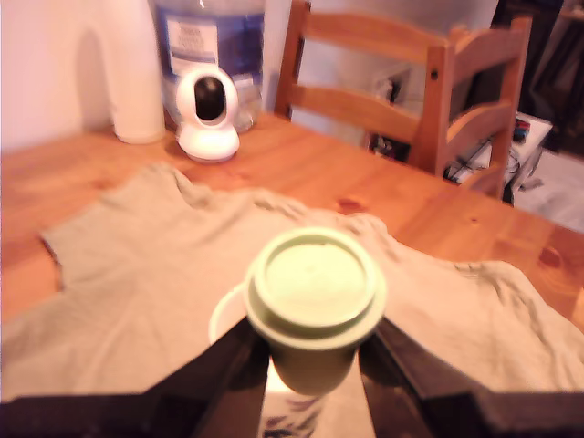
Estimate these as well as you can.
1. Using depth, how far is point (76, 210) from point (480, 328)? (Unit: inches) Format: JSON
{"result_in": 16.4}
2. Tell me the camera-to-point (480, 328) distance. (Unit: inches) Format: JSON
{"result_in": 13.8}
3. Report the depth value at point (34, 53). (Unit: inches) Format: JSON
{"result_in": 20.1}
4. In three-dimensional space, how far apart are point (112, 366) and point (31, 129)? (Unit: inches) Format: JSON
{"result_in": 15.8}
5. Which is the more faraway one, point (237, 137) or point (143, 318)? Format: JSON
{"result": "point (237, 137)"}
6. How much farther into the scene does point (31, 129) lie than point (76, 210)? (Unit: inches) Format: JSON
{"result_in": 4.0}
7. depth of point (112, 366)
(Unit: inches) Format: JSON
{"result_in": 11.6}
